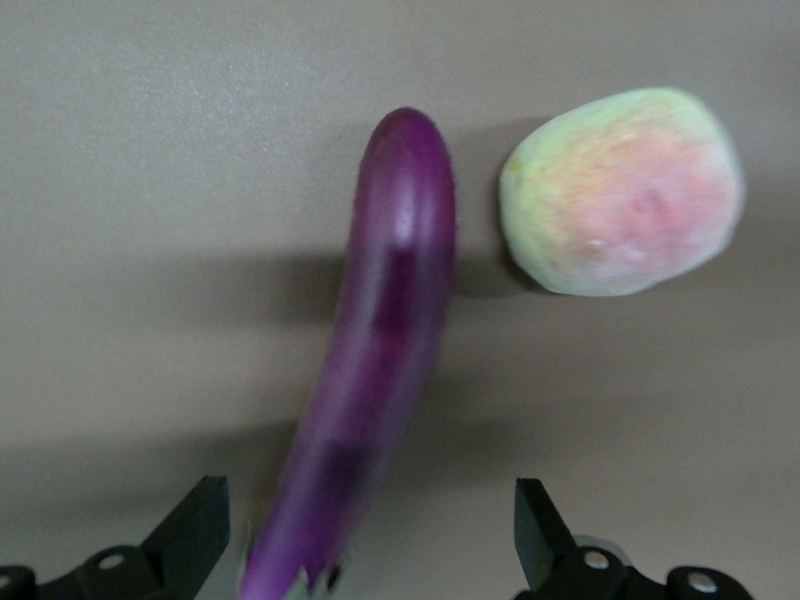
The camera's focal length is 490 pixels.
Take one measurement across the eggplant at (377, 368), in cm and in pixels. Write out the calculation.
Real size ~ 3.9 cm
Endpoints: (327, 354), (425, 382)
Size in the image = sqrt((425 - 327)**2 + (382 - 354)**2) = 102 px
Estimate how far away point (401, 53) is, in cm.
18.3
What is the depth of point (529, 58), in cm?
19.2
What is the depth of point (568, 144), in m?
0.158
